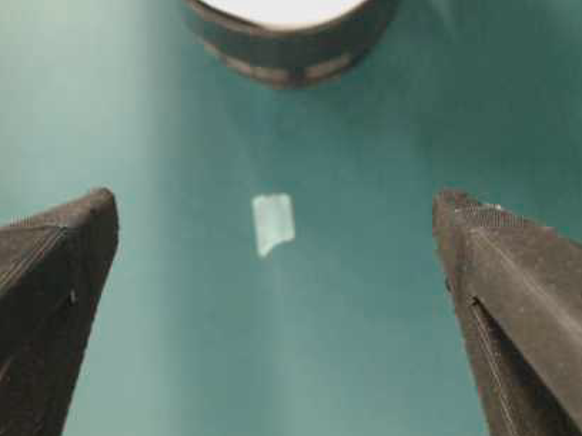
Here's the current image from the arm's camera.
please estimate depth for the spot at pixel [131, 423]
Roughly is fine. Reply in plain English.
Roughly 29 centimeters from the viewpoint.
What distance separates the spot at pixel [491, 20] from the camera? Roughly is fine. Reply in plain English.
That's 31 centimeters.
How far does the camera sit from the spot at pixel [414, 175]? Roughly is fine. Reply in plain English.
The spot at pixel [414, 175] sits about 30 centimeters away.
